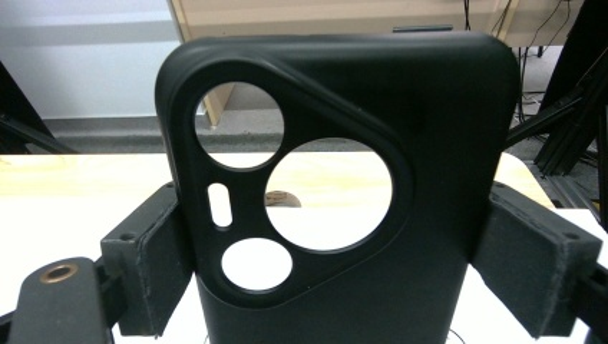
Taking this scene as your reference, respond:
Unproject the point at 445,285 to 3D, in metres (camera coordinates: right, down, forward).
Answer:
(0.040, 0.032, 0.087)

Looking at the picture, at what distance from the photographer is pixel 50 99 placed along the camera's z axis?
141.1 cm

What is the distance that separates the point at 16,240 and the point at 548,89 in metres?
1.355

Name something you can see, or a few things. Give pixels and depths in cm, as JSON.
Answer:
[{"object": "black phone case", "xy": [430, 144], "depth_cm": 7.1}]

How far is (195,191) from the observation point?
0.075m

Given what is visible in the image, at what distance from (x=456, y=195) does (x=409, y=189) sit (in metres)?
0.012

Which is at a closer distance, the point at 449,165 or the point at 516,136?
the point at 449,165

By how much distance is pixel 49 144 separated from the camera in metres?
1.234

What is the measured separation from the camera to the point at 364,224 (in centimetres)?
24.9

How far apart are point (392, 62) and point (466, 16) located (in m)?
1.229

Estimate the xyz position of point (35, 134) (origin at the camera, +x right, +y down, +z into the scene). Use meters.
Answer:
(-1.058, -0.149, 1.221)

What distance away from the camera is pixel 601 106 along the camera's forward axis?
911 millimetres

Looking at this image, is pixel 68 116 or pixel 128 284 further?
pixel 68 116

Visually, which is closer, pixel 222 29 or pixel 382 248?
pixel 382 248

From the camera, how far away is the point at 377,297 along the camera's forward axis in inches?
3.43

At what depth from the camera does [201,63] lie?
0.210ft

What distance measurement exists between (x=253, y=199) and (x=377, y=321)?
2.06 inches

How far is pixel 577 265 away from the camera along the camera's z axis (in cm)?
6.0
